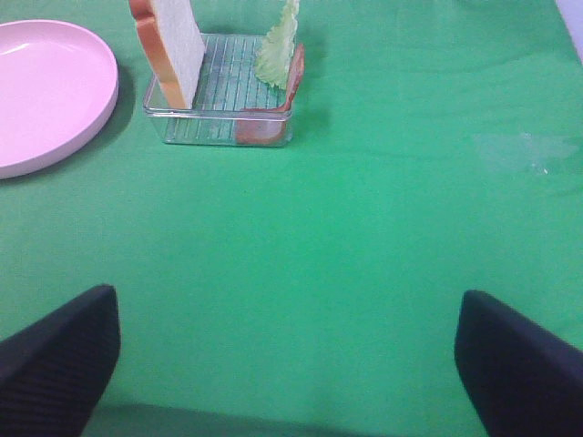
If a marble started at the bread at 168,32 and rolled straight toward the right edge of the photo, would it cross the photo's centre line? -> Yes.
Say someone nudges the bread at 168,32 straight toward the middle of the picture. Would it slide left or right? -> Right.
